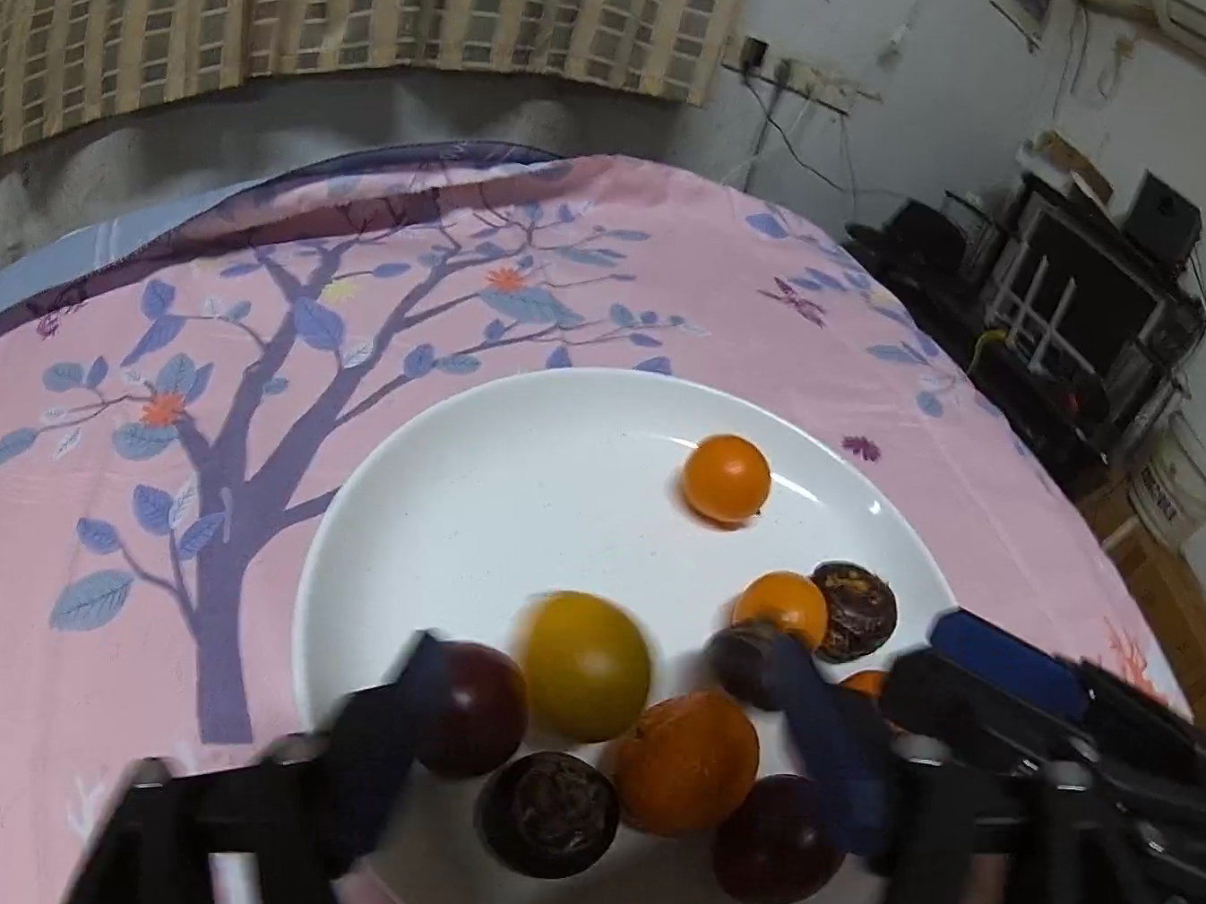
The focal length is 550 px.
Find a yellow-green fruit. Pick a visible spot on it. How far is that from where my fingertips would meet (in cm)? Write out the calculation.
Where the fingertips would meet: pixel (607, 644), depth ≈ 13.1 cm
Yellow-green fruit: pixel (586, 666), depth ≈ 15.4 cm
Forward = object depth - fingertip depth = 15.4 - 13.1 = 2.3 cm
Right of the fingertips ≈ -0.6 cm
Down from the fingertips ≈ 1.3 cm
Straight-line distance = √(forward² + right² + down²) = √(2.3² + (-0.6)² + 1.3²) = 2.7 cm
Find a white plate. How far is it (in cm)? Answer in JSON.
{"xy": [474, 484], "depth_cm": 21.6}
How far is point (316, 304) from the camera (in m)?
0.288
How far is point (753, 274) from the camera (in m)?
0.466
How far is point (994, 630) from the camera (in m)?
0.136
